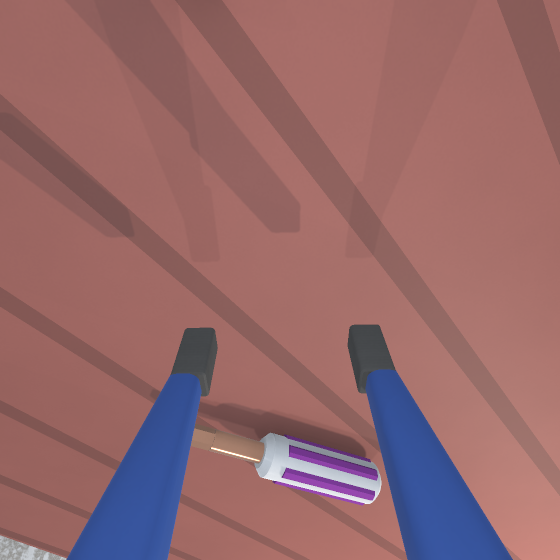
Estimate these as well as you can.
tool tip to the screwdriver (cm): 8
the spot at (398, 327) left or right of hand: right
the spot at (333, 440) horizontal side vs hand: right
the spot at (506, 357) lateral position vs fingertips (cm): 9 right
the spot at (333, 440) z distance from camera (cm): 18
